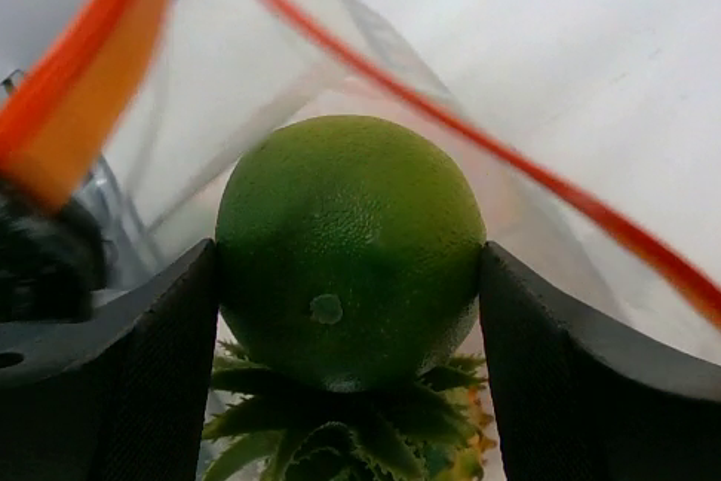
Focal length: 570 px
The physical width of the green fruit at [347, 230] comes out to 6.3 centimetres.
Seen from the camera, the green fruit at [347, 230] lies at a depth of 12.4 centimetres.
